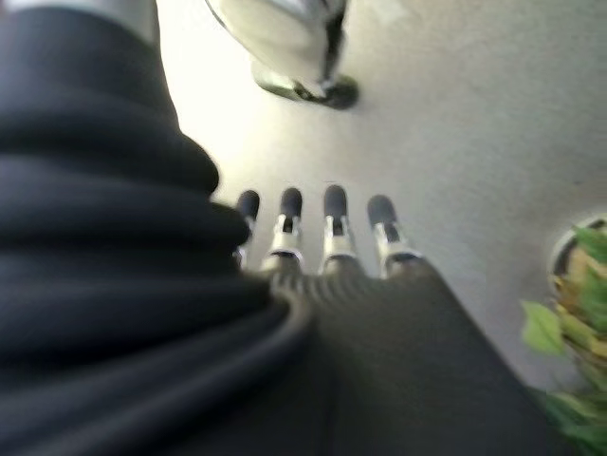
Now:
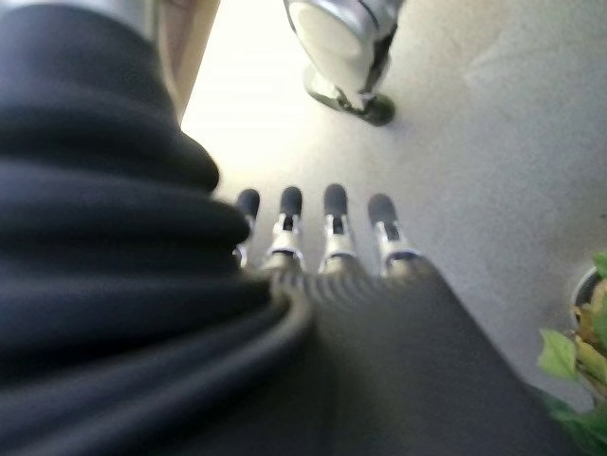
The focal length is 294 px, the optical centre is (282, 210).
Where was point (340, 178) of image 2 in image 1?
[310, 171]
